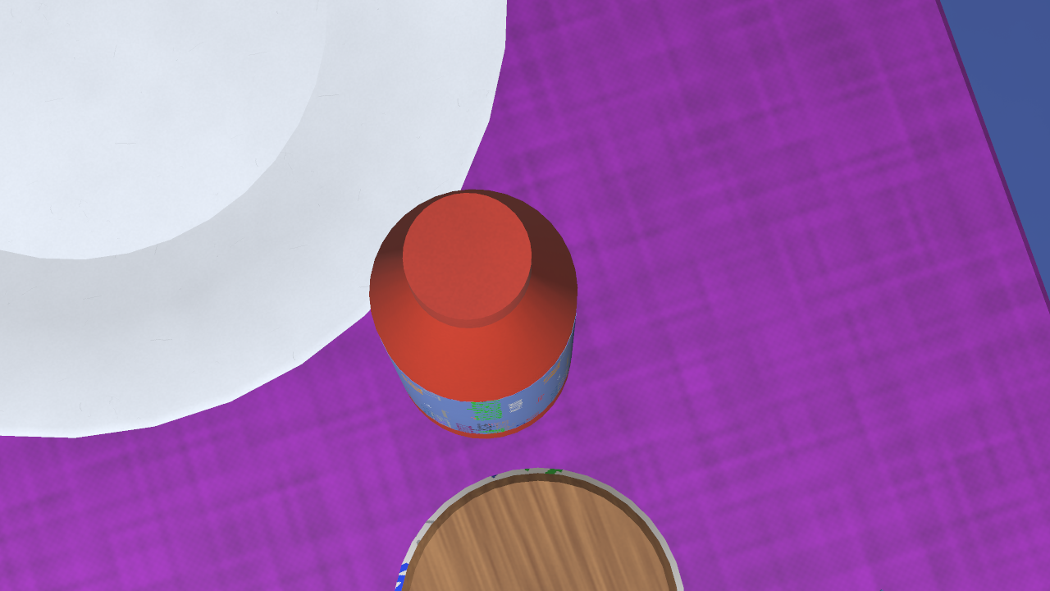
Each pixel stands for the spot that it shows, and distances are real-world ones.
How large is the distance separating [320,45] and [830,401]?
19.2 centimetres

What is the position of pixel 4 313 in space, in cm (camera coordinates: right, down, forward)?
(-15.7, 0.5, 64.2)

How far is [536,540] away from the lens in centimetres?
49.8

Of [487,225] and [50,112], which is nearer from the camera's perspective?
[487,225]

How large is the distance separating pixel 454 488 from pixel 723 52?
160 millimetres

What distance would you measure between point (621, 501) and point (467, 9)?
20.3 centimetres

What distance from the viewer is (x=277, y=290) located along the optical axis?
63.7 cm

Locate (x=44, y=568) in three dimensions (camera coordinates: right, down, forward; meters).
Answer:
(-0.144, 0.082, 0.638)

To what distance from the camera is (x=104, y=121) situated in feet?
2.157

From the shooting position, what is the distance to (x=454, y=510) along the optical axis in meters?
0.500

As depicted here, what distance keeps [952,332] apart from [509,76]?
15.8cm

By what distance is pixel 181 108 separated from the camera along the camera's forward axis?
25.90 inches

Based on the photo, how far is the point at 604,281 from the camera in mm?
652

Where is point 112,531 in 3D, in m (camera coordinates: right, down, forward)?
(-0.124, 0.071, 0.640)

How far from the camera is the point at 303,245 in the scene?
2.106ft

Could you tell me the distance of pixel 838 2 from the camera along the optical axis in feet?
2.186

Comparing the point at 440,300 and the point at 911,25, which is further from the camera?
the point at 911,25

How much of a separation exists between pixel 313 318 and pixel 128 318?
0.190 ft

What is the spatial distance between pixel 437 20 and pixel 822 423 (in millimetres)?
170

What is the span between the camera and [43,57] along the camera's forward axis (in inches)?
26.02

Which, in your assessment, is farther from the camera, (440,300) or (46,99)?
(46,99)
